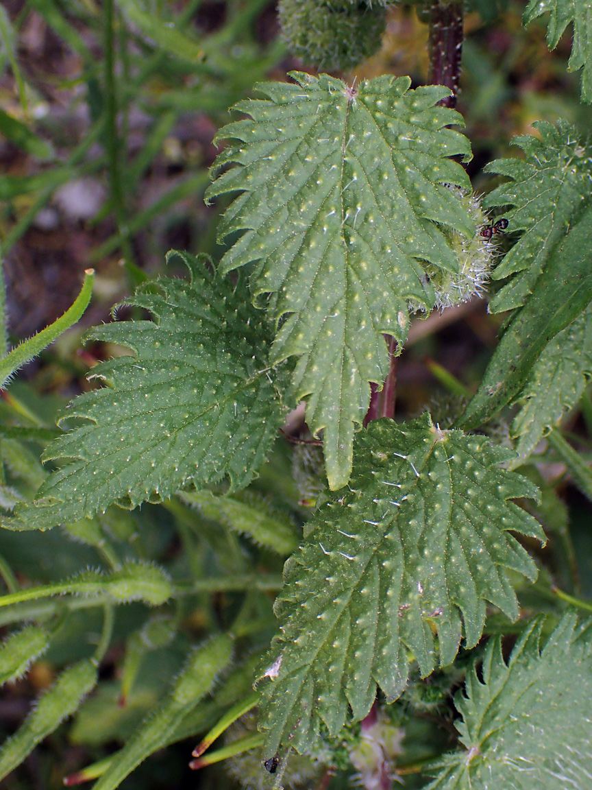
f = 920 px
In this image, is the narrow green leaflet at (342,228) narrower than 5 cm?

Yes

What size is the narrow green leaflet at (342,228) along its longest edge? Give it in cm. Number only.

4.3

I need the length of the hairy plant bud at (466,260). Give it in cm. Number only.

1.3

